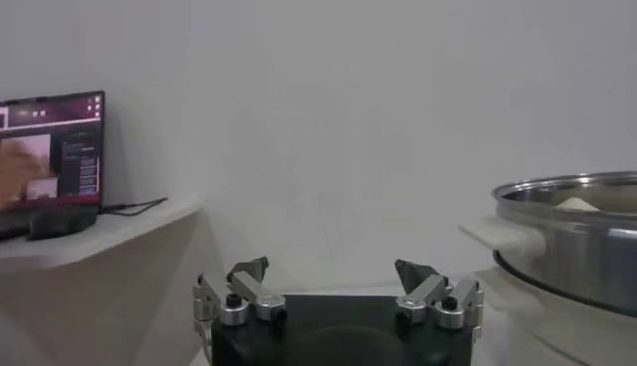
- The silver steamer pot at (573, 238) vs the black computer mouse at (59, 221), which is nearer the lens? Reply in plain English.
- In this photo, of the silver steamer pot at (573, 238) and the black computer mouse at (59, 221), the one closer to the camera is the silver steamer pot.
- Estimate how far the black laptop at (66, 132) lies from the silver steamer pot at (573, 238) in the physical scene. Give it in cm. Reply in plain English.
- Measured point to point, the silver steamer pot at (573, 238) and the black laptop at (66, 132) are 84.2 cm apart.
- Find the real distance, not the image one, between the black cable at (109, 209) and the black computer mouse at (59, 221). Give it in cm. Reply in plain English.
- The distance from the black cable at (109, 209) to the black computer mouse at (59, 221) is 25.5 cm.
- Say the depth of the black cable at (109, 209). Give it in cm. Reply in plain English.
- From the lens, the black cable at (109, 209) is about 67.7 cm away.
